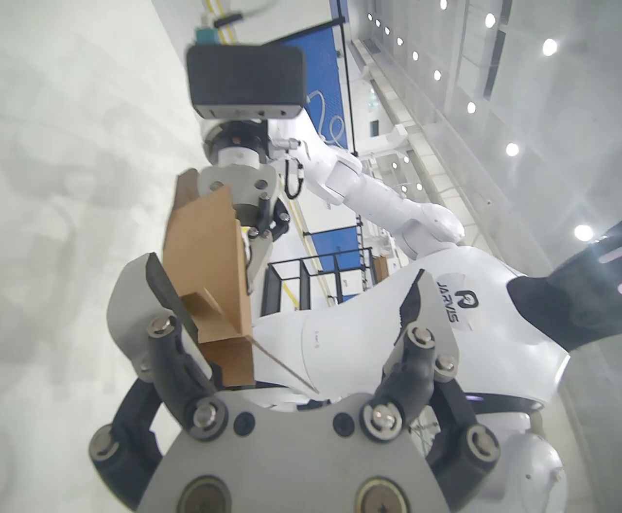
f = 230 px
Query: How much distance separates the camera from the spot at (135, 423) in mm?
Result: 70 mm.
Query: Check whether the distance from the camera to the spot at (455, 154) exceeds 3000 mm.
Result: Yes.
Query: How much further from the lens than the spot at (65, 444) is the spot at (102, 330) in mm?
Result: 64 mm.
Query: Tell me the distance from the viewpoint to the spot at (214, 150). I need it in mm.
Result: 226 mm.
